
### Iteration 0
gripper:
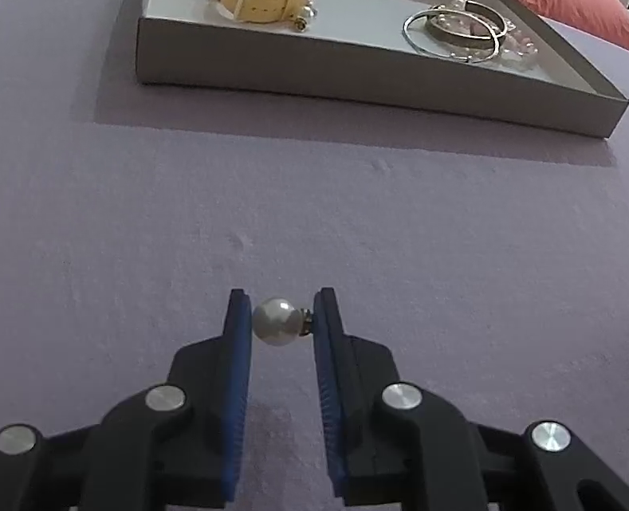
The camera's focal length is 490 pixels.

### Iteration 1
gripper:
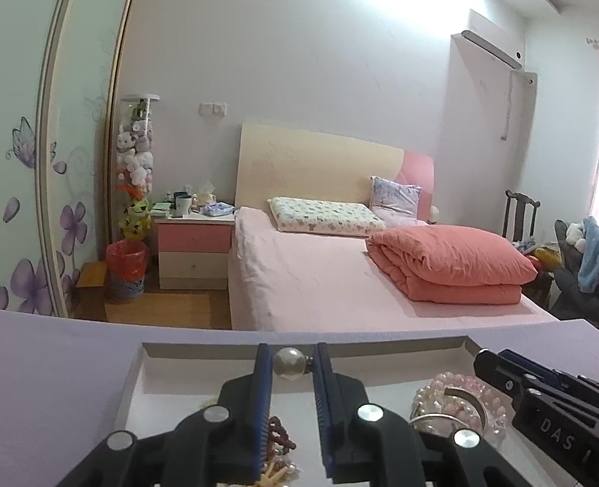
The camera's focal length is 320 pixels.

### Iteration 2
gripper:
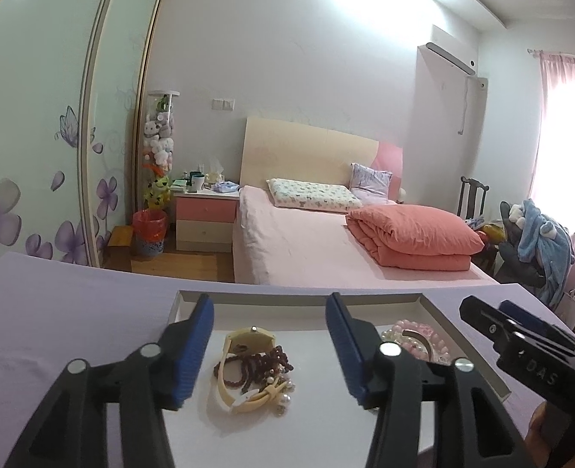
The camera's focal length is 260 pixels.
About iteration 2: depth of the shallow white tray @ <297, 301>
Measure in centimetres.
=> 29.7cm
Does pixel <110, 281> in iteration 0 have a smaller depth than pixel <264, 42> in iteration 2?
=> yes
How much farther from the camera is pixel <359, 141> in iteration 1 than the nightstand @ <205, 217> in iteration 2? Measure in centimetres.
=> 30.9cm
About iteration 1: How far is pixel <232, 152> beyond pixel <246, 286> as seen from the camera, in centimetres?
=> 82.6cm
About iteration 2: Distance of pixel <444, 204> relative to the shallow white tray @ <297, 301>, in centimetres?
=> 302.9cm
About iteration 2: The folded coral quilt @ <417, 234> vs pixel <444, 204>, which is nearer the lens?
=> the folded coral quilt @ <417, 234>
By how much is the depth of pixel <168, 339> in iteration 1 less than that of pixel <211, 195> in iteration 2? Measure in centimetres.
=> 148.2cm
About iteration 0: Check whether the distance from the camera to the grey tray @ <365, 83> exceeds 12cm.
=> yes
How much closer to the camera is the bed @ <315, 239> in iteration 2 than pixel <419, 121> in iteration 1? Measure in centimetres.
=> 87.4cm
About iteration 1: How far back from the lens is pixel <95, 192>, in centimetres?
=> 164.0cm
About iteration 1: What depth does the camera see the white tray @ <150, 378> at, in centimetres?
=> 21.5cm
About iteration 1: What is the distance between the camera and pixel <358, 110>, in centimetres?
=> 211.0cm
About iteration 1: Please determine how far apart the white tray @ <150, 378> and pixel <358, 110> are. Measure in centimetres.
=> 224.1cm
